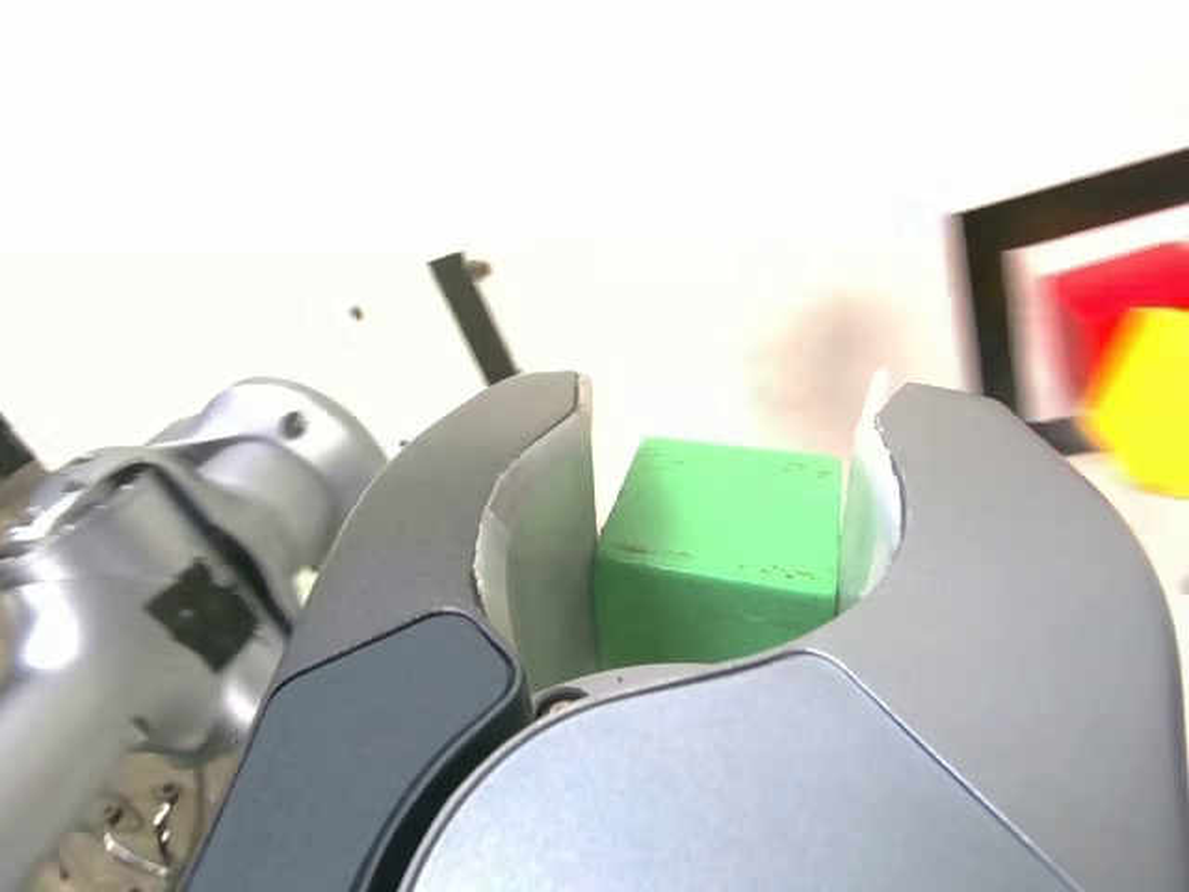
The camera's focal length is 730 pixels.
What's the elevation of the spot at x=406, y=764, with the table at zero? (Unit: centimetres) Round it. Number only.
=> 23
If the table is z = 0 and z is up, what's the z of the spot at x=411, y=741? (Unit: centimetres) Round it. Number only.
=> 23
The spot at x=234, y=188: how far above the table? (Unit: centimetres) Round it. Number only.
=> 0
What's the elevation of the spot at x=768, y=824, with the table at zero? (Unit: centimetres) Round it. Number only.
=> 24
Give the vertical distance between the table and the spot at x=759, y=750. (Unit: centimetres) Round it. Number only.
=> 23
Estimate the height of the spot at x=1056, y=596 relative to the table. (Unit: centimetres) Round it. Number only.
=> 21
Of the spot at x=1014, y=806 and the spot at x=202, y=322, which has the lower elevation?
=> spot at x=202, y=322
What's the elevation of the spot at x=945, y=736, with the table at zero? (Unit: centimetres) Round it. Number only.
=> 23
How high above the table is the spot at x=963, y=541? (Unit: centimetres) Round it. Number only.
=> 21
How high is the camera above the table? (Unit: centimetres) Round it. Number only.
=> 27
